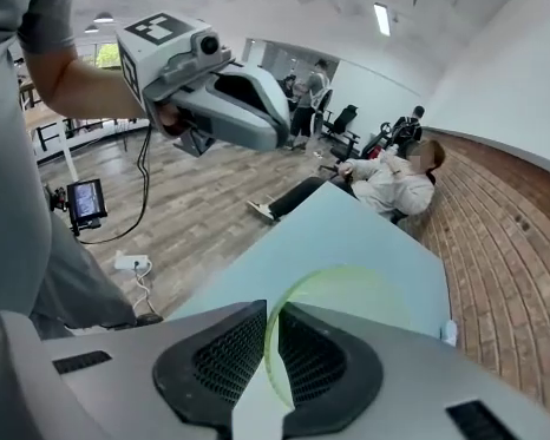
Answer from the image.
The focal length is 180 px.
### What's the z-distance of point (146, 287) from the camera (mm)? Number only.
936

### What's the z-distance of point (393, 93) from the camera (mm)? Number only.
3049

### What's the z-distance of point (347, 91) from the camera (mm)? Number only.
3599

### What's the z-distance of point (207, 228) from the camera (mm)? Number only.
1386

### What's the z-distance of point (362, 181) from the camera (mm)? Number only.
1338

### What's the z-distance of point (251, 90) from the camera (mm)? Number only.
142

